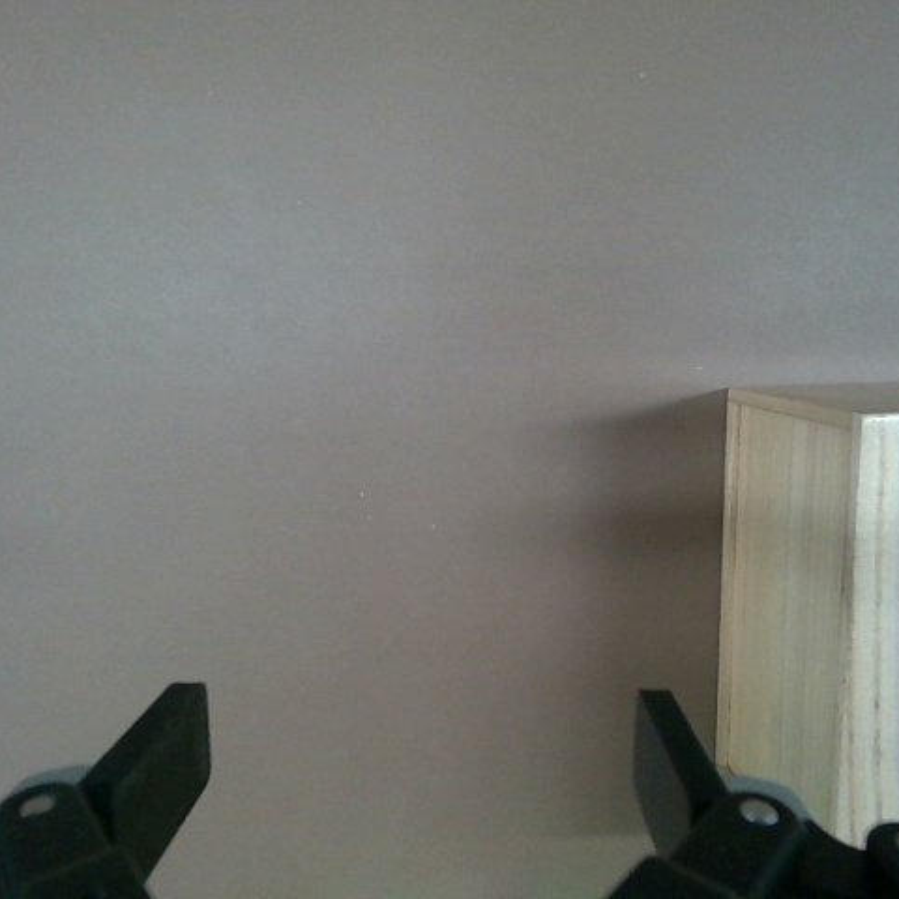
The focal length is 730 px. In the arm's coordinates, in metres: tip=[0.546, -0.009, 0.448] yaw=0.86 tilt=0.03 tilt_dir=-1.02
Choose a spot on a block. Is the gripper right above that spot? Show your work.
Block: at (894, 572)
Going straight down, the gripper lands at: (461, 468)
Offset right in the image ~ 0.249 m
Offset up in the image ~ -0.035 m
Image right, in the arm's axes = (cos(yaw), sin(yaw)) = (cos(0.86), sin(0.86)) = (0.652, 0.758)
Image up, in the arm's axes = (-sin(yaw), cos(yaw)) = (-0.758, 0.652)
Move = offset right * image right + offset up * image up = 0.249 * (0.652, 0.758) + (-0.035) * (-0.758, 0.652) = (0.189, 0.166) m
New position = tip + move = (0.546, -0.009) + (0.189, 0.166) = (0.735, 0.157) m
Distance to move = sqrt(0.189**2 + 0.166**2) = 0.252 m
Lined up (within 0.02 m)? 0.252 >= 0.02, so no
